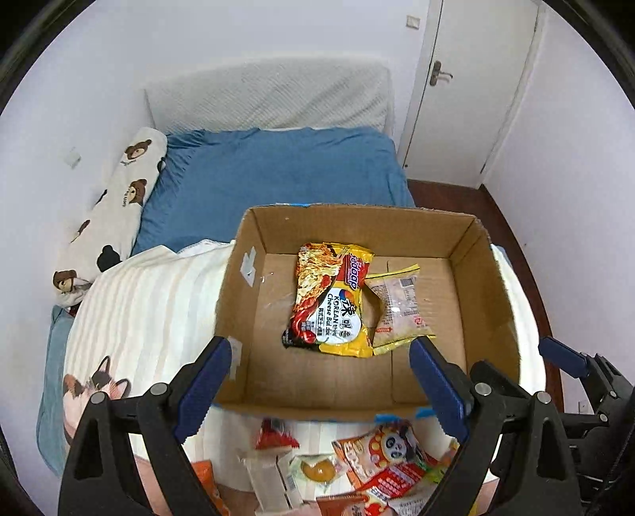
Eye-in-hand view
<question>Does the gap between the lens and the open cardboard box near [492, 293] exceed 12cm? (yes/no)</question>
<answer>Yes.</answer>
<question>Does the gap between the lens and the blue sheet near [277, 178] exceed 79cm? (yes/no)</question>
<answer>Yes.</answer>
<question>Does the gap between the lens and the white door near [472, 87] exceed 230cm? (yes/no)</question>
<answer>No.</answer>
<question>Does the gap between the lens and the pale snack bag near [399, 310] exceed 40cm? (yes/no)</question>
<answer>No.</answer>
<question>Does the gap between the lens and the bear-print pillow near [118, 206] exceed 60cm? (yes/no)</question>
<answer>Yes.</answer>
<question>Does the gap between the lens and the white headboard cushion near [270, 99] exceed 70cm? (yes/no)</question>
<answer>Yes.</answer>
